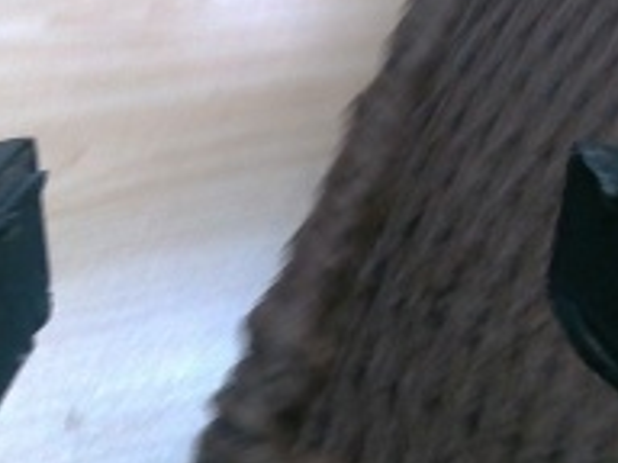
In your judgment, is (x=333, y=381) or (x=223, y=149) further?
(x=223, y=149)

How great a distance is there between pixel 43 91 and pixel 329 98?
0.335 feet

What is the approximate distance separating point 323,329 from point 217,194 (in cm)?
5.9

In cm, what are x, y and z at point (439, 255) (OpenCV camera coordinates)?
(4.1, 0.7, 22.7)

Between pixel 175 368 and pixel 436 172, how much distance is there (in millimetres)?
109

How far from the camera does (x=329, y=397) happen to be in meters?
0.202

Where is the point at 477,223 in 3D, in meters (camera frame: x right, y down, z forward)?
(0.055, -0.003, 0.234)

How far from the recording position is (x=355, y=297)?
0.216 m

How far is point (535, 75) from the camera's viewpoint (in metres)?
0.266

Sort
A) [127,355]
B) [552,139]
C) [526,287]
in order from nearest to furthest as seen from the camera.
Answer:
1. [127,355]
2. [526,287]
3. [552,139]

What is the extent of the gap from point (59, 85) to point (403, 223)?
0.425ft

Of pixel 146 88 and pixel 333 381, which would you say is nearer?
pixel 333 381

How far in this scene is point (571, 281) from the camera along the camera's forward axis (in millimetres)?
104

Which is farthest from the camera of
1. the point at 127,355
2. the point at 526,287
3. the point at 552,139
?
the point at 552,139

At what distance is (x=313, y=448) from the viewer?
0.639ft

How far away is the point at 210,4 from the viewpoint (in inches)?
10.47

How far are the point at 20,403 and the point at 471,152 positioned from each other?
166mm

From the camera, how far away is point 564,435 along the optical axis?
20.6cm

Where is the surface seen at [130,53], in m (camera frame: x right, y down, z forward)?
(-0.066, -0.066, 0.251)

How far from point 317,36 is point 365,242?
9.0cm

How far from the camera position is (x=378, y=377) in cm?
20.7

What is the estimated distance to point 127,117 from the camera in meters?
0.238
